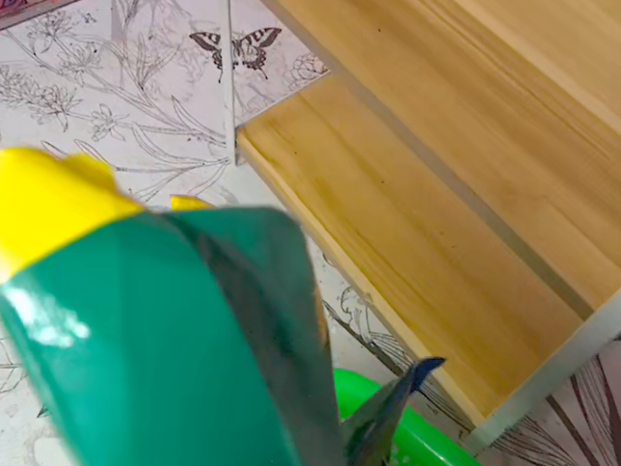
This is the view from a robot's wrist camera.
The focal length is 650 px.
Can you estimate how far the spot at <558, 63> is from the spot at <316, 150>?
A) 15 cm
B) 10 cm
C) 22 cm
C)
which is deeper the spot at <507, 179> or the spot at <299, 69>
A) the spot at <507, 179>
B) the spot at <299, 69>
B)
How far off is the spot at <558, 63> from whoever took this picture?
A) 62 cm
B) 36 cm
B)
What's the camera's distance to the spot at <52, 114>?
A) 89 cm
B) 58 cm
B)
Which is closer to the camera if you compare the spot at <385, 203> and the spot at <281, 15>?
A) the spot at <385, 203>
B) the spot at <281, 15>
B)
